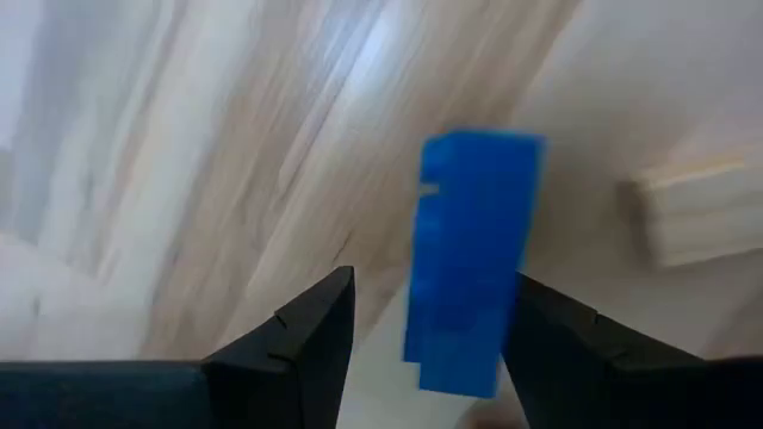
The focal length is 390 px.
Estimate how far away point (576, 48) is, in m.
0.11
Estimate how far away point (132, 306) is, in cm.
14.3
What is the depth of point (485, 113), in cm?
11.3
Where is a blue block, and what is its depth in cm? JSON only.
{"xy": [481, 166], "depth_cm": 8.2}
